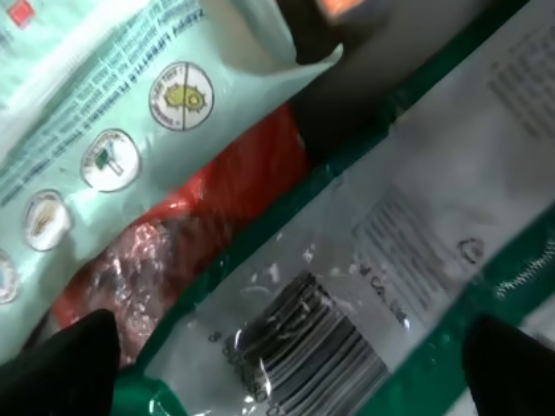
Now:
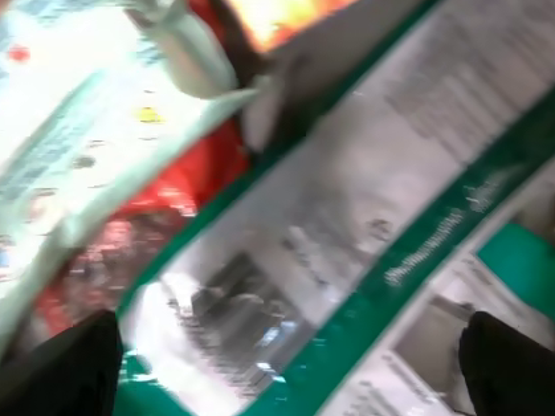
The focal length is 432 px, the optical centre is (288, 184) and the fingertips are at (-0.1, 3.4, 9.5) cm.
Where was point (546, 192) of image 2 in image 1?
out of view
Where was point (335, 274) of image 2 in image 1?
[415, 305]
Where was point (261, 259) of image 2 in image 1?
[325, 283]
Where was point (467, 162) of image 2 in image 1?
out of view
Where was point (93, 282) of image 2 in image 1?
[114, 295]
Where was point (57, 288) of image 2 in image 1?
[74, 297]
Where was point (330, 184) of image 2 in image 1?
[413, 192]
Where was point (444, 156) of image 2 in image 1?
out of view
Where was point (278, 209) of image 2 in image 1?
[349, 222]
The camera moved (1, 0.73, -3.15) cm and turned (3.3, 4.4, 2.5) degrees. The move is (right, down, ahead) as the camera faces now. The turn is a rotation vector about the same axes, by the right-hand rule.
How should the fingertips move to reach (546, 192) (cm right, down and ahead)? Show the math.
In image 1: out of view, so can't triangulate
Depth by eye ≈ 15.5 cm
Right of the camera = (x - centre x) * depth / focal length = (546 - 288) * 15.5 / 432 = 9.3 cm
Down from the camera = (y - centre y) * depth / focal length = (192 - 184) * 15.5 / 432 = 0.3 cm
Offset = (right, down, depth) - fingertips = (9.3, 0.3, 15.5) - (-0.1, 3.4, 9.5) = (9.4, -3.1, 6.0) cm
Between the fingers? no
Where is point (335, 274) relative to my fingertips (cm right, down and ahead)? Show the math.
In image 1: (415, 305)
Lens distortion: small
Corrected for the turn = (415, 305) rotated by (-3.3, -4.4, -2.5) degrees = (387, 325)
Shift in x = 387 - 335 = 52 px
Pixels from centre = 387 - 288 = 99 px
Depth = (focal length * move right - pixels from centre * move ahead) / shift = (432 * 1 - 99 * (-3.15)) / 52 = (432 - (-311.85)) / 52 = 743.85 / 52 = 14.3 cm
Right of the camera = (x - centre x) * depth / focal length = (335 - 288) * 14.3 / 432 = 1.6 cm
Down from the camera = (y - centre y) * depth / focal length = (274 - 184) * 14.3 / 432 = 3.0 cm
Offset = (right, down, depth) - fingertips = (1.6, 3.0, 14.3) - (-0.1, 3.4, 9.5) = (1.7, -0.4, 4.8) cm
Between the fingers? no
